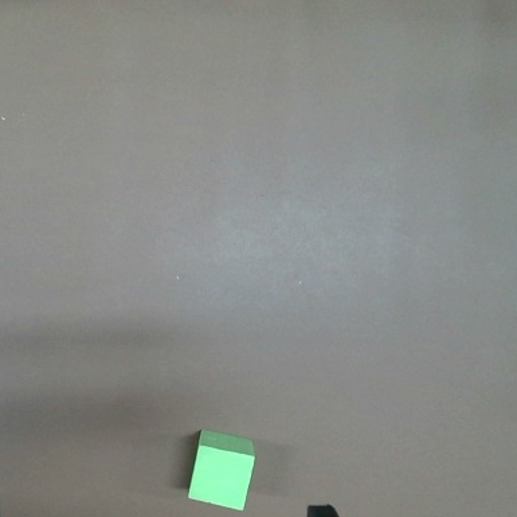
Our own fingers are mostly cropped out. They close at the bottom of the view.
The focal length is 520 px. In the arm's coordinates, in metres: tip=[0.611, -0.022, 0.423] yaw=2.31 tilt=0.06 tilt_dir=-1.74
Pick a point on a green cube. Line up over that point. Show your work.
Green cube: at (227, 457)
Going straight down, the gripper lands at: (191, 351)
Error right in the image ≈ 0.037 m
Error up in the image ≈ -0.106 m
Image right, in the arm's axes = (cos(yaw), sin(yaw)) = (cos(2.31), sin(2.31)) = (-0.674, 0.739)
Image up, in the arm's axes = (-sin(yaw), cos(yaw)) = (-0.739, -0.674)
Move = error right × image right + error up × image up = 0.037 × (-0.674, 0.739) + (-0.106) × (-0.739, -0.674) = (0.053, 0.099) m
Goal = tip + move = (0.611, -0.022) + (0.053, 0.099) = (0.664, 0.077) m
Length of the move = √(0.053² + 0.099²) = 0.112 m
Lined up before the move (within 0.02 m)? 0.112 ≥ 0.02, so no
